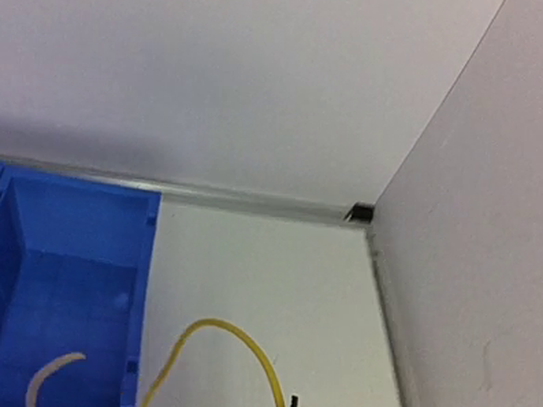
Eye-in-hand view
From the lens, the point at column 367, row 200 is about 0.674 m away.
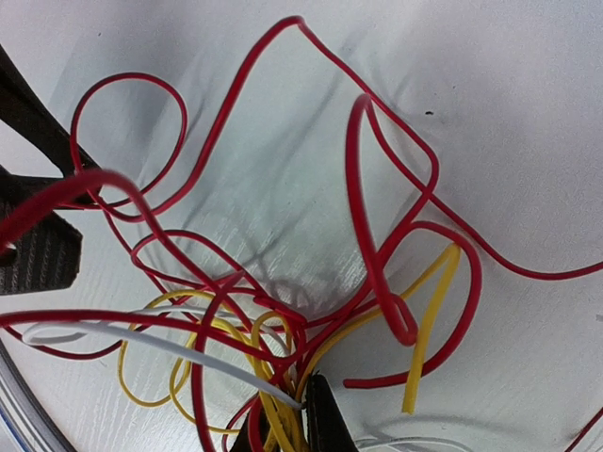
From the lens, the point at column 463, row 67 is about 0.080 m away.
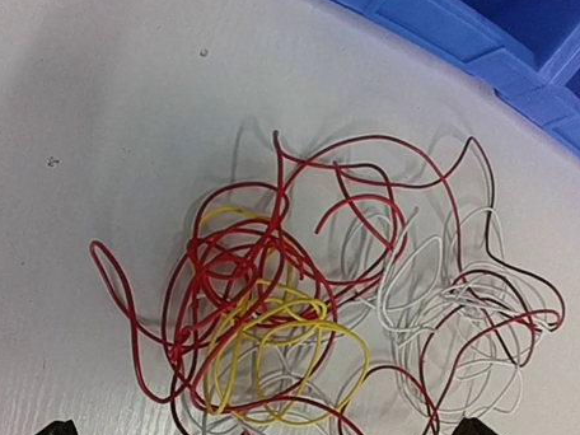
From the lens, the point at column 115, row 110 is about 0.180 m away.
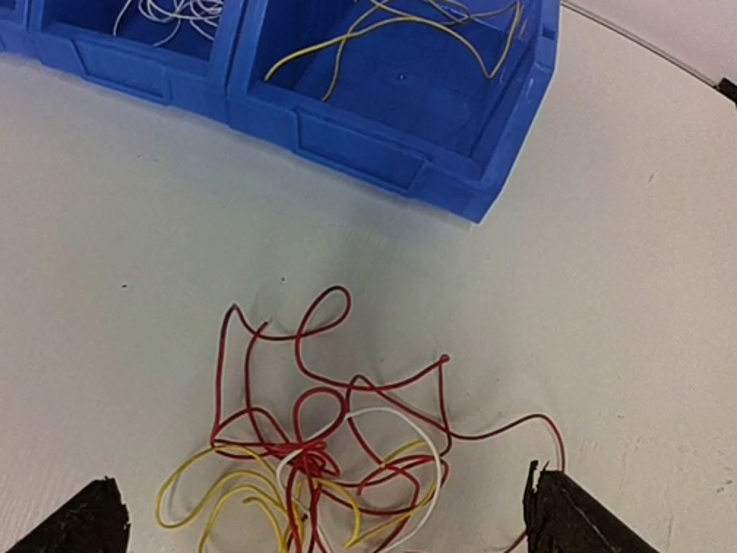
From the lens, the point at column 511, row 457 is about 0.248 m away.
